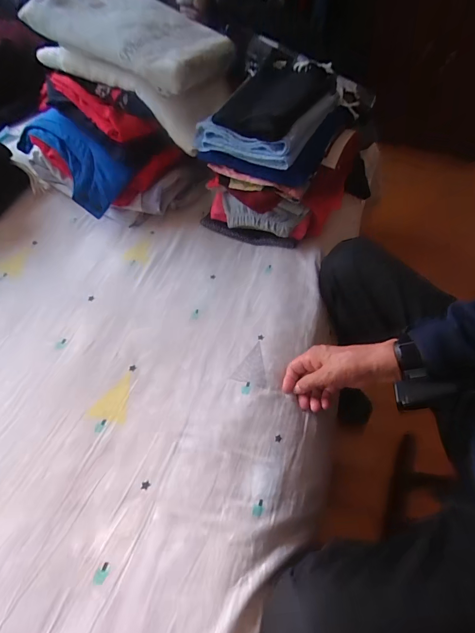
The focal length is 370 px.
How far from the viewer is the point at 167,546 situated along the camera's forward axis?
0.426 metres

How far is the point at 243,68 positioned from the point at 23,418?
74.4cm

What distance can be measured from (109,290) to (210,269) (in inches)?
7.32

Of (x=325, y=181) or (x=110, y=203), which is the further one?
(x=110, y=203)

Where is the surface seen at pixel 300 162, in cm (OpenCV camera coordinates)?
(10.7, -26.0, 62.7)

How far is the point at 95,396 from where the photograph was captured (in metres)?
0.542

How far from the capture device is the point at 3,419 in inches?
20.15

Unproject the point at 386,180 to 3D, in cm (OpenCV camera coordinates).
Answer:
(65.6, -60.0, 163.7)

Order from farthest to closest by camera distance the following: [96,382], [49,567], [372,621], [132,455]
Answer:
[96,382], [132,455], [49,567], [372,621]

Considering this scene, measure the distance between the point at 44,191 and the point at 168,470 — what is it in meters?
0.664

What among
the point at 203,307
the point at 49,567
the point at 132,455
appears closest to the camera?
the point at 49,567

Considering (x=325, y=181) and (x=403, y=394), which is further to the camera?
(x=325, y=181)

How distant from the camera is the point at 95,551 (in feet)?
1.393

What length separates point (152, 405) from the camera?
0.537 metres

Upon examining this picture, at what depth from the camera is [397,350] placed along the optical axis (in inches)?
18.89

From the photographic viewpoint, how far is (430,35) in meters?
1.041

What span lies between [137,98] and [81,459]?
2.028 ft

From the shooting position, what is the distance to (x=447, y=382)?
1.455ft

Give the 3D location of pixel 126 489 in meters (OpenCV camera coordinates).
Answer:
(-0.139, 0.217, 0.467)

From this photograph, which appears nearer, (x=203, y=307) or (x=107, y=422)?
(x=107, y=422)

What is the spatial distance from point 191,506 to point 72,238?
0.552 metres

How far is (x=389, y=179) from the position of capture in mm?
1646

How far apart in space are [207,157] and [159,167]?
0.109 meters
